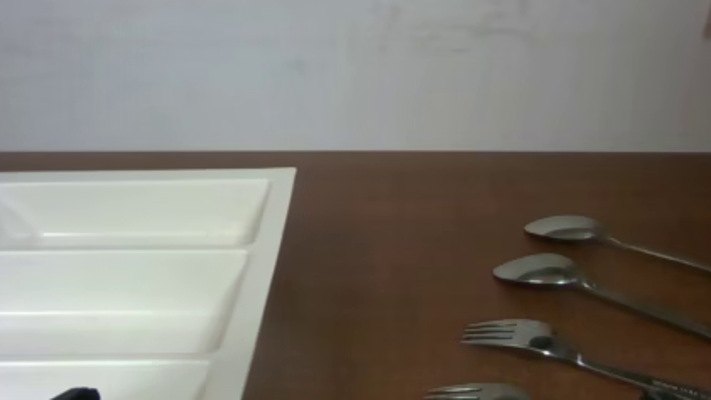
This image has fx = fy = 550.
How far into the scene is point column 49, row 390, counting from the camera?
28.2 cm
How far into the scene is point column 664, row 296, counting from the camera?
38.5 cm
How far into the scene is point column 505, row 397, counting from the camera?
30.9 cm
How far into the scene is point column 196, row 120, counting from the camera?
61.6 cm
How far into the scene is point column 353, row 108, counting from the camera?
60.3 cm
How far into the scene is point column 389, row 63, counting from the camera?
58.0 cm
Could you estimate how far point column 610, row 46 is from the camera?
56.1 cm
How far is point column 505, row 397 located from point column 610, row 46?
41.0 cm
